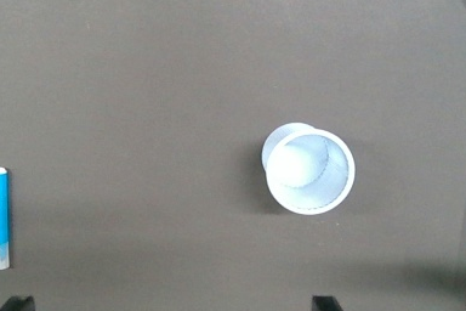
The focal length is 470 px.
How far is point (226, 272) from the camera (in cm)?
60.8
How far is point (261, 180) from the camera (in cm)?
58.7
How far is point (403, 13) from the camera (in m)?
0.550
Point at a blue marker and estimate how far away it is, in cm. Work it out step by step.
Pixel: (1, 175)
Endpoints: (0, 167), (3, 269)
Apparent size = √((3 − 0)² + (269 − 167)²) = 102 px
Real size ≈ 13.6 cm
Distance from the camera = focal length × real size ÷ apparent size = 470 × 13.6 ÷ 102 = 62.7 cm
